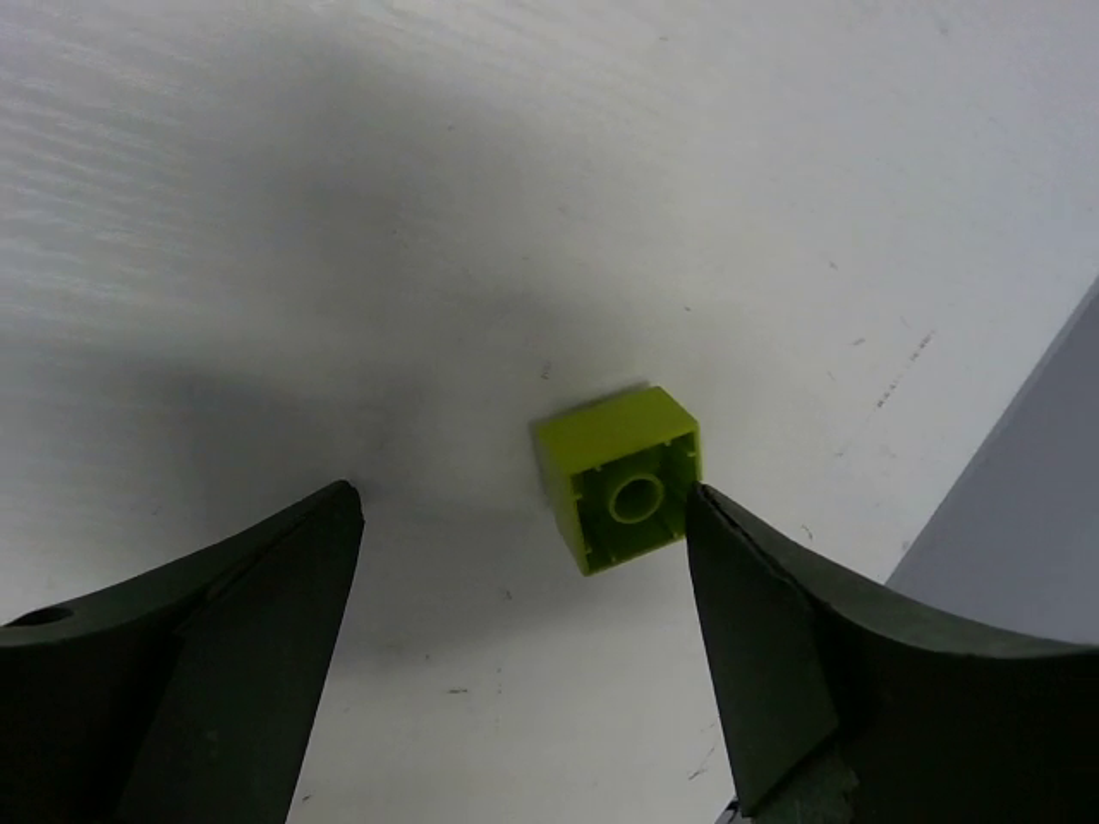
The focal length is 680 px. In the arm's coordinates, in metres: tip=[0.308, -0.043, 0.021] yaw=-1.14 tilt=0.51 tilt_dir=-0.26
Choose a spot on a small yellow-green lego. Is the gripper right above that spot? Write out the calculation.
Small yellow-green lego: at (624, 479)
Going straight down, the gripper lands at: (505, 467)
Gap right in the picture ≈ 0.020 m
Gap up in the picture ≈ 0.005 m
Picture right, in the arm's axes = (cos(yaw), sin(yaw)) = (cos(-1.14), sin(-1.14)) = (0.418, -0.909)
Picture up, in the arm's axes = (-sin(yaw), cos(yaw)) = (0.909, 0.418)
Move = gap right × picture right + gap up × picture up = 0.020 × (0.418, -0.909) + 0.005 × (0.909, 0.418) = (0.013, -0.016) m
Target = tip + move = (0.308, -0.043) + (0.013, -0.016) = (0.321, -0.059) m
Distance to move = √(0.013² + (-0.016)²) = 0.021 m
Lined up (within 0.02 m)? 0.021 ≥ 0.02, so no
